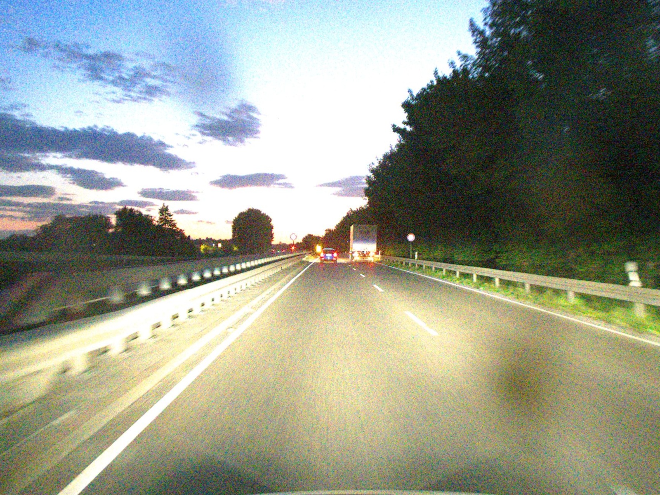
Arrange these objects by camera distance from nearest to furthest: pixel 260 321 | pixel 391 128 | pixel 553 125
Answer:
pixel 260 321 → pixel 553 125 → pixel 391 128

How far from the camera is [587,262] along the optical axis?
24412mm

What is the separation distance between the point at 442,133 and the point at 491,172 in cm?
354

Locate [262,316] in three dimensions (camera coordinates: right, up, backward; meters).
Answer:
(-1.52, -1.49, -15.19)

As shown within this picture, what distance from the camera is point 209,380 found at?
25.8 ft

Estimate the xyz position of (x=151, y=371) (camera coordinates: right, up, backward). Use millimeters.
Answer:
(-2046, -1351, -7694)

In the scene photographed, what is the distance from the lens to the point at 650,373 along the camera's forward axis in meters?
8.51

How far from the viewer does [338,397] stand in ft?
23.2

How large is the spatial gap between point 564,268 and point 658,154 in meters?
9.65

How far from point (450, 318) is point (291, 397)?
28.2ft

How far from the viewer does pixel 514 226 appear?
1305 inches

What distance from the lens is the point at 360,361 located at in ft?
30.0

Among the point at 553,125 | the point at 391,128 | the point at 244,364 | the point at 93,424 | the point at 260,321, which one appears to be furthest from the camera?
the point at 391,128

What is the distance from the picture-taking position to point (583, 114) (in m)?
18.4

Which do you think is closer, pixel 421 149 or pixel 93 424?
pixel 93 424

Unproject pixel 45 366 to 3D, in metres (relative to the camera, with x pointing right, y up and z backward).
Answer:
(-2.24, -0.90, -5.31)

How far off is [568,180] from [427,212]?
28.5 m

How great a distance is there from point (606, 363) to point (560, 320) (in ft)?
18.7

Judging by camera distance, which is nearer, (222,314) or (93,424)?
(93,424)

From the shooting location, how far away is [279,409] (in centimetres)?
663

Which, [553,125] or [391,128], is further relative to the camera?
[391,128]

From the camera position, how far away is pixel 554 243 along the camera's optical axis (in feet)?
94.3

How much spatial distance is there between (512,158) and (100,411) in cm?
2120
